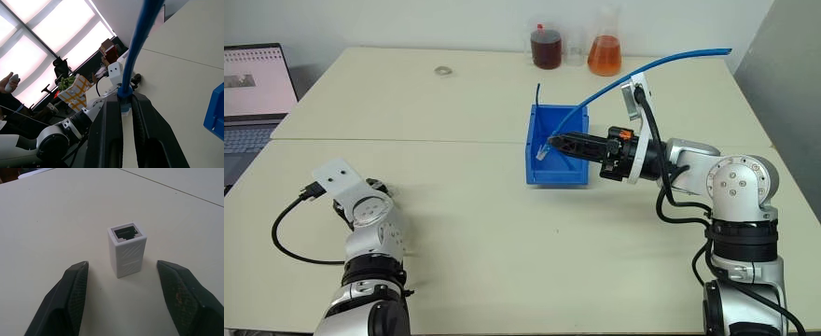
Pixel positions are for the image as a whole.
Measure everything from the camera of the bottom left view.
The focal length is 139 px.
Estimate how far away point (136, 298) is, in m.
0.09
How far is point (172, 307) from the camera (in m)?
0.07
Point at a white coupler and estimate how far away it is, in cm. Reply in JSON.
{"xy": [126, 252], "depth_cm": 8.7}
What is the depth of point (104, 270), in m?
0.11
